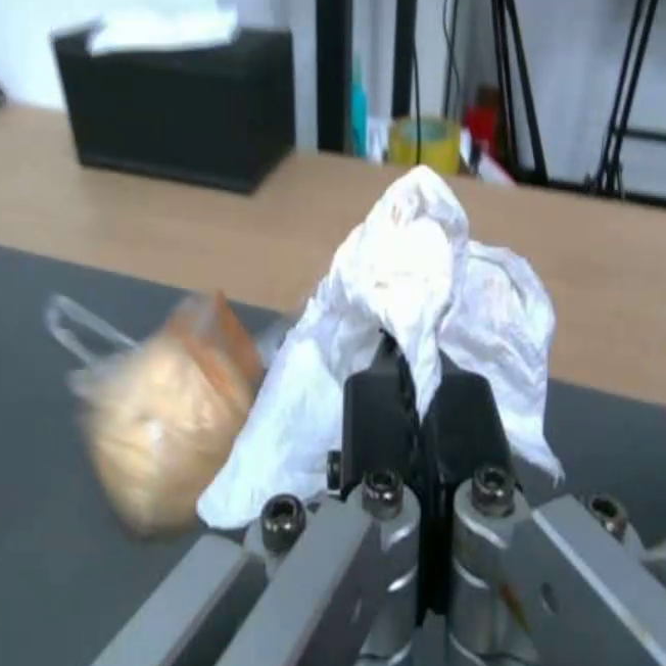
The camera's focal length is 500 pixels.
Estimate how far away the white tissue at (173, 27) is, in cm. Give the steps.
Actual span ≈ 13.8 cm
Opposite edges: (93, 32), (237, 24)
Span in the image = √((237 − 93)² + (32 − 24)²) = 144 px
Distance = focal length × actual span ÷ span in the image = 500 × 13.8 ÷ 144 = 47.9 cm
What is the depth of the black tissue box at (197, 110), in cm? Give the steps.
Actual span ≈ 23.2 cm
Opposite edges: (68, 109), (293, 111)
Span in the image = √((293 − 68)² + (111 − 109)²) = 225 px
Distance = focal length × actual span ÷ span in the image = 500 × 23.2 ÷ 225 = 51.6 cm
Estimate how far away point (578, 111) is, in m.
2.43
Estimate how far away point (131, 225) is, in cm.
43.5
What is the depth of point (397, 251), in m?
0.13
